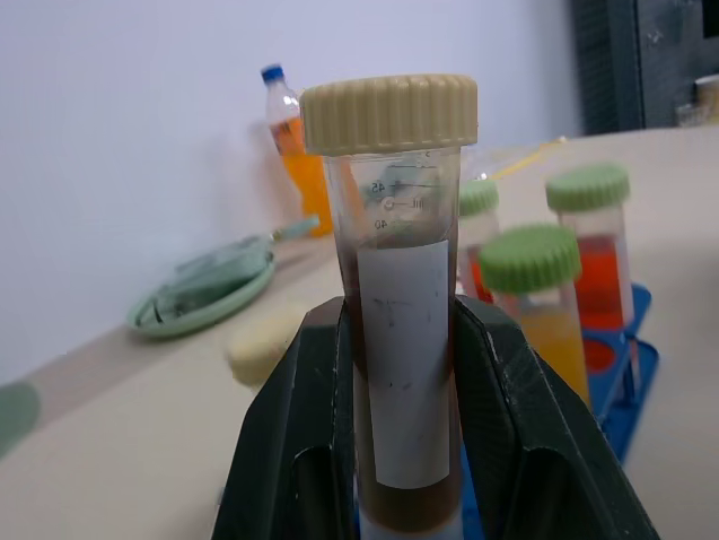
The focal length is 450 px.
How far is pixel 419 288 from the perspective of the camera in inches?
3.23

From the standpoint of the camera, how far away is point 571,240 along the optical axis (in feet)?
0.481

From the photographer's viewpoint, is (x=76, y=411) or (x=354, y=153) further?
(x=76, y=411)

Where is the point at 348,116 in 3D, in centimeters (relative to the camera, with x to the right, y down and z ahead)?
(-0.2, -2.5, 7.1)

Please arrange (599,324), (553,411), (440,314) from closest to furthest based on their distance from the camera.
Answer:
(553,411), (440,314), (599,324)

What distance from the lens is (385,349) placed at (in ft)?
0.282

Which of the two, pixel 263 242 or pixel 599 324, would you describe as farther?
pixel 263 242

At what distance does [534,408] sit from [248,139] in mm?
673

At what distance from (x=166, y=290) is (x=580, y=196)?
0.460m

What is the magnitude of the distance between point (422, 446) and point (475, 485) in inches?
0.76

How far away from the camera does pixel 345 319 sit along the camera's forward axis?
0.089 meters

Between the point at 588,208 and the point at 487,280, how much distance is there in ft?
0.246

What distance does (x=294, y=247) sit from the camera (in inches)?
26.09

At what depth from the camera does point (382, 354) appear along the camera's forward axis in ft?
0.284

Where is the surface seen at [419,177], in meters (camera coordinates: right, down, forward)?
(0.010, -0.016, 0.076)

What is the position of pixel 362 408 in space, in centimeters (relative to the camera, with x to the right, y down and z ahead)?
(0.1, 2.9, 9.2)

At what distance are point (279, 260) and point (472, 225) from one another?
42.7cm

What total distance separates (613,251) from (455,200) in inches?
5.93

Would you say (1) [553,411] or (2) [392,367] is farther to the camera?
(2) [392,367]

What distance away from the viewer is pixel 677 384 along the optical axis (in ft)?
0.744

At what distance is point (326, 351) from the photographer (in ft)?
0.241

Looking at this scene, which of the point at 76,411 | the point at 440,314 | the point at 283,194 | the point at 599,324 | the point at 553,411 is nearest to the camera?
the point at 553,411

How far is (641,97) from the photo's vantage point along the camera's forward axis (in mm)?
1150
